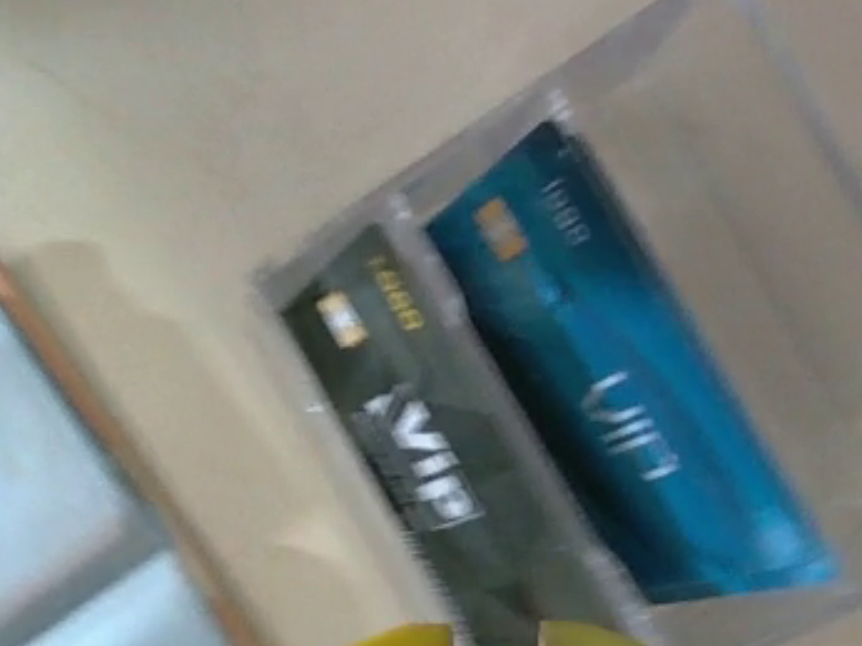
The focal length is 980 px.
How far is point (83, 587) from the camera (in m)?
0.224
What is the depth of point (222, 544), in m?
0.230
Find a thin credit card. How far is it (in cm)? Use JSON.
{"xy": [407, 395], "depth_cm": 19.0}
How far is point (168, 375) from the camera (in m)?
0.231
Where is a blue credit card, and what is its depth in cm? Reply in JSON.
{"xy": [606, 365], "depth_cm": 17.2}
